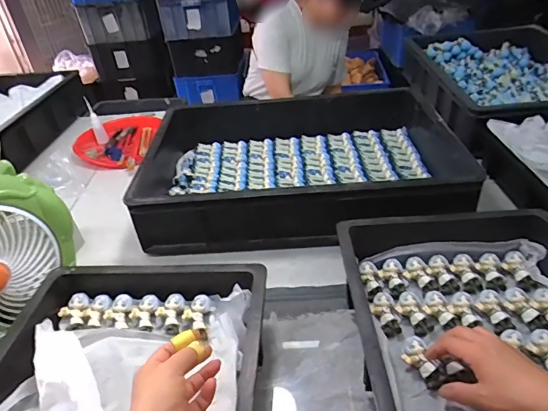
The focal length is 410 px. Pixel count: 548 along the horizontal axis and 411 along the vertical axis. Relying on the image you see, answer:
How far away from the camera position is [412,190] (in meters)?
0.607

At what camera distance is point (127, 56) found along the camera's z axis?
2177mm

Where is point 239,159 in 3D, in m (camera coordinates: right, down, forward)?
(-0.077, -0.104, 0.917)

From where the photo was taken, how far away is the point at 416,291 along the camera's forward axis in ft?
1.930

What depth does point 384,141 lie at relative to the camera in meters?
0.876

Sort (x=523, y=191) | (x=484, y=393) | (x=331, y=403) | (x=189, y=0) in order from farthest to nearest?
(x=189, y=0) → (x=523, y=191) → (x=331, y=403) → (x=484, y=393)

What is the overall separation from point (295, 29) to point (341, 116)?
424mm

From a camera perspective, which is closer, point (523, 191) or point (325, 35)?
point (523, 191)

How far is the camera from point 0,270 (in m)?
0.509

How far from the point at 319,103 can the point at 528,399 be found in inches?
27.04

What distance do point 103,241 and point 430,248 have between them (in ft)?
1.903

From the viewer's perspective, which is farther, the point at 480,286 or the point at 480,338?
the point at 480,286

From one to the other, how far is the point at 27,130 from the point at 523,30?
1.145 m

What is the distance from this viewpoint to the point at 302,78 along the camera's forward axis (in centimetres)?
128.1

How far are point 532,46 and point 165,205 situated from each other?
78.4cm

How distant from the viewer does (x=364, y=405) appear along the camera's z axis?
18.69 inches

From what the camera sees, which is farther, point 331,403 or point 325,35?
point 325,35

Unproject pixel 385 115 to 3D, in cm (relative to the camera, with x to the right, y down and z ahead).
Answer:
(24.2, -19.7, 89.1)

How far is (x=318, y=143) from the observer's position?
0.916 m

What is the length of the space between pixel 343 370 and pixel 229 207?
308 mm

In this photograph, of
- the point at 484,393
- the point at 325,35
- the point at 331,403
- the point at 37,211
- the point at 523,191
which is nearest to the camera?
the point at 484,393

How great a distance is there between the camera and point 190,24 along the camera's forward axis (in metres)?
1.966

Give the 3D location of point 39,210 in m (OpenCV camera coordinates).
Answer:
(-0.318, 0.007, 0.549)
